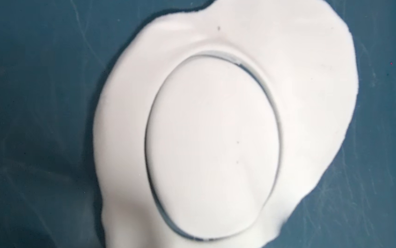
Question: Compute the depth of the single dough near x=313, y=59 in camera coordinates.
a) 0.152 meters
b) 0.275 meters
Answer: a) 0.152 meters

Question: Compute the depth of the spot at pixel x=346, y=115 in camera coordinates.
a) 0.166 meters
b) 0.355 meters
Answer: a) 0.166 meters

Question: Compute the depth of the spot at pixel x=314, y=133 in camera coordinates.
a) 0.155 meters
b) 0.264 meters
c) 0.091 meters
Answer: a) 0.155 meters

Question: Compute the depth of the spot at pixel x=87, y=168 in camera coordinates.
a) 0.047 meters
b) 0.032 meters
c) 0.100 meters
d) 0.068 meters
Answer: c) 0.100 meters

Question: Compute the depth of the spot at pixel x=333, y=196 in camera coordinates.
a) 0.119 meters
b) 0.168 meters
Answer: b) 0.168 meters

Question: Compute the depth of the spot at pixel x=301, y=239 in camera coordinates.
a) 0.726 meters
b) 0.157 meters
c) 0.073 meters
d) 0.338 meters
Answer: b) 0.157 meters

